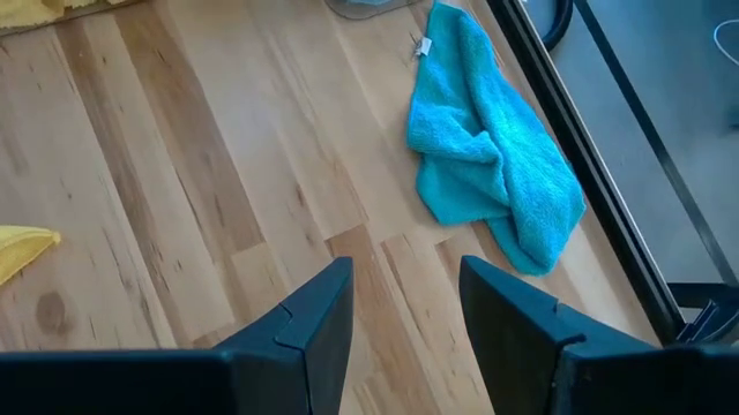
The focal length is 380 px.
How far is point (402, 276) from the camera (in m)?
0.332
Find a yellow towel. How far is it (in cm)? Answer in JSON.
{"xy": [27, 241], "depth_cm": 25.5}
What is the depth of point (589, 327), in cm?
6.5
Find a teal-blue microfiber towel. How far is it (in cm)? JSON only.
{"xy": [497, 178], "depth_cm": 33.3}
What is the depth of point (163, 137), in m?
0.306
